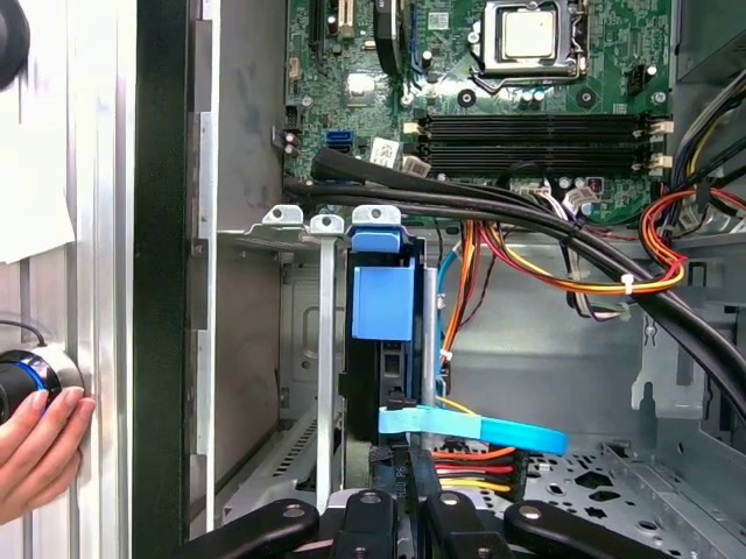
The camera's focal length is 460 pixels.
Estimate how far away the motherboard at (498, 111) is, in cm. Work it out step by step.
Physical size ≈ 24.5 cm
Endpoints: (286, 111), (668, 111)
Size in pixels = 668 - 286 = 382 px
Depth = focal length · physical size / size in pixels = 460 · 24.5 / 382 = 29.5 cm
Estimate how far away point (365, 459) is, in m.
0.17
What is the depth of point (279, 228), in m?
0.18
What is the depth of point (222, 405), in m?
0.22
